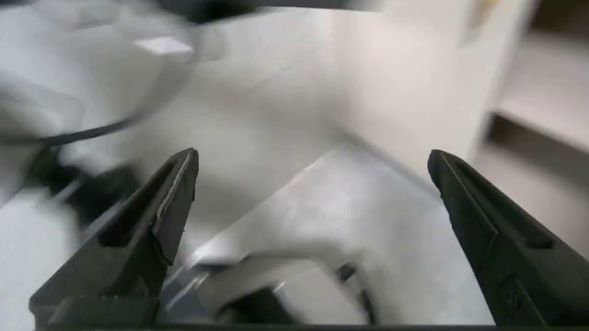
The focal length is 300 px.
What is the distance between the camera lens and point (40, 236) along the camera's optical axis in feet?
2.04

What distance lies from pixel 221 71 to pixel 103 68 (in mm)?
219

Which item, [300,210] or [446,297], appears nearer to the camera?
[446,297]

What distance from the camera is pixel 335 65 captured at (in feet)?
2.44

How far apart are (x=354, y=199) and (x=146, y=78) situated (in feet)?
2.09

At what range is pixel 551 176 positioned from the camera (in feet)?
2.27

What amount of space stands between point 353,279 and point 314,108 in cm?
47.9

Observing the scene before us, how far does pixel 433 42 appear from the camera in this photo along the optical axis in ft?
1.56

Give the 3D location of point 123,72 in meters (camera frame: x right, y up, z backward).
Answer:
(-0.318, 0.175, -0.556)

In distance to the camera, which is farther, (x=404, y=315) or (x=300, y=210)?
(x=300, y=210)

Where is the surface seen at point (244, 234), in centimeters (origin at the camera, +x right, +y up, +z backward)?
(-16.9, -22.7, -100.6)

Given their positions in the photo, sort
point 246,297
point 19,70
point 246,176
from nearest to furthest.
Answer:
point 19,70
point 246,297
point 246,176

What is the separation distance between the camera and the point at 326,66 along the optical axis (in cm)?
78.0

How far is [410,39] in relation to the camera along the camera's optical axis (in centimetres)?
50.9

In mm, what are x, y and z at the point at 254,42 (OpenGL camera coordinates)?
(-89, 270, -656)

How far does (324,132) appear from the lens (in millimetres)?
950

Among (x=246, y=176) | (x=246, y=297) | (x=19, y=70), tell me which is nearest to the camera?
(x=19, y=70)

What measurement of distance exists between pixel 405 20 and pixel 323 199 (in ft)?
1.91

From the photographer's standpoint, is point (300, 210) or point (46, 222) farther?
point (300, 210)

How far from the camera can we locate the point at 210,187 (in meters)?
0.84

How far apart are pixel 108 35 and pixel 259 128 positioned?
0.39 m

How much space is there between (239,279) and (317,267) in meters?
0.18

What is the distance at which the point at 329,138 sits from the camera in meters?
0.97
